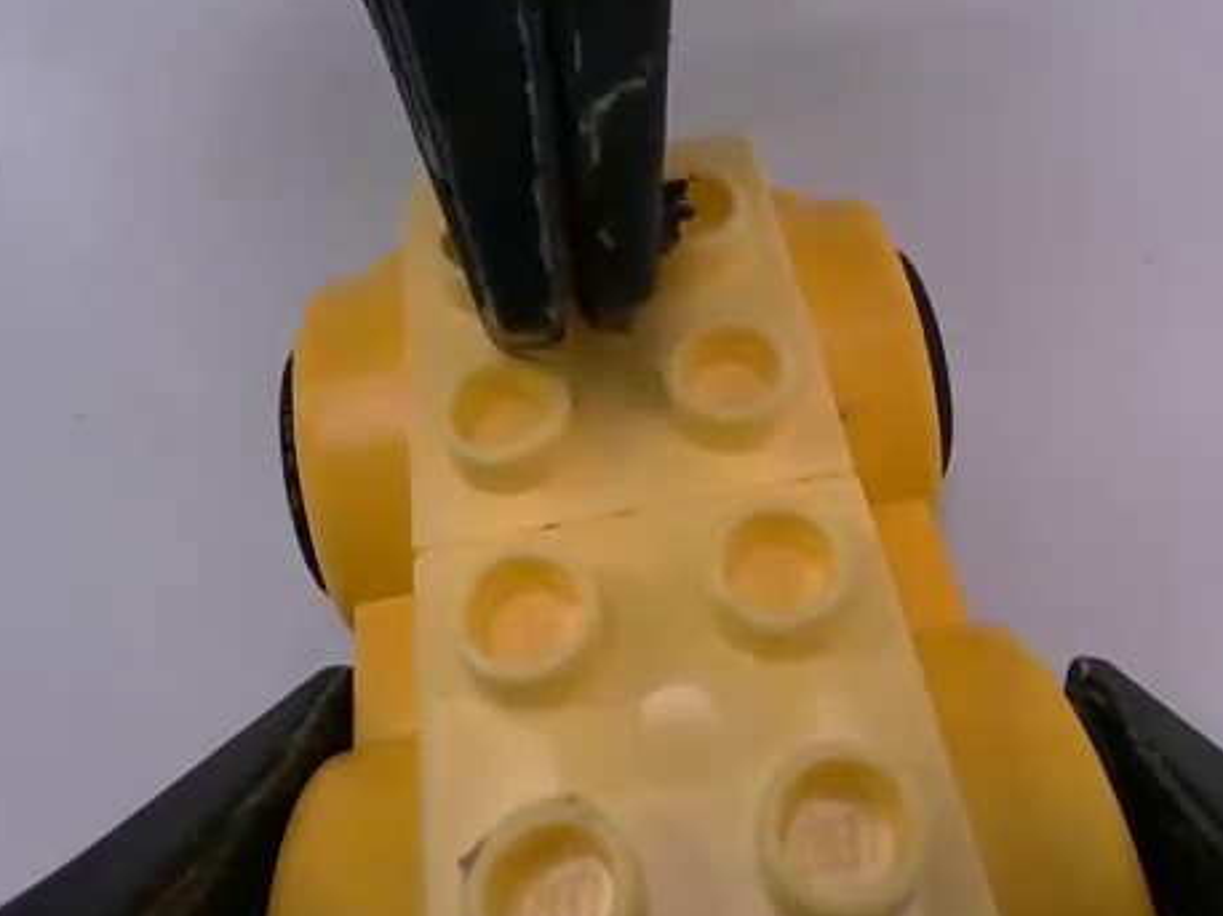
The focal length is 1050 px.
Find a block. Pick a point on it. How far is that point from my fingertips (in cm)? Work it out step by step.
Where the fingertips would meet: pixel (721, 725), depth ≈ 9.5 cm
Block: pixel (684, 762), depth ≈ 6.2 cm
Forward = object depth - fingertip depth = 6.2 - 9.5 = -3.3 cm
Right of the fingertips ≈ -0.2 cm
Down from the fingertips ≈ -1.0 cm
Straight-line distance = √(forward² + right² + down²) = √((-3.3)² + (-0.2)² + (-1.0)²) = 3.5 cm
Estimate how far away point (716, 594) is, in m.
0.066
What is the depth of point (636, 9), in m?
0.064
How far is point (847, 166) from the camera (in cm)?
14.9
